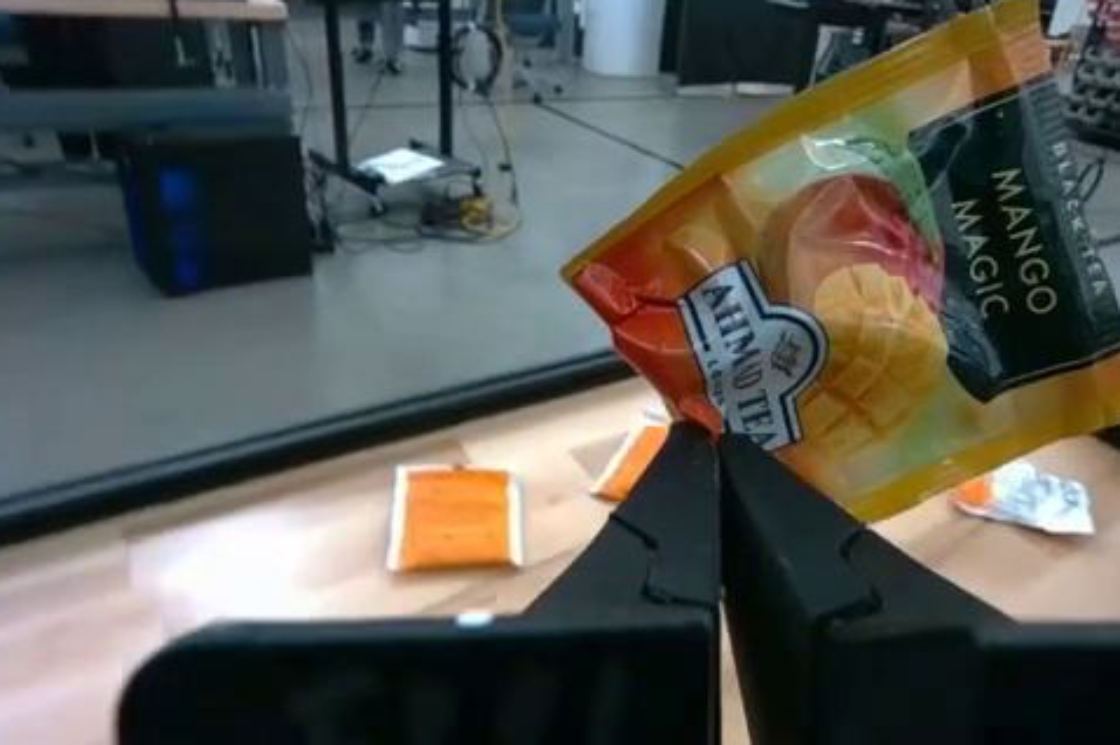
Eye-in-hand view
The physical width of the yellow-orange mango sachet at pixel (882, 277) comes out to 7.3 centimetres.
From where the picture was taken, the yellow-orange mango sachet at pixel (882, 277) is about 11.9 centimetres away.
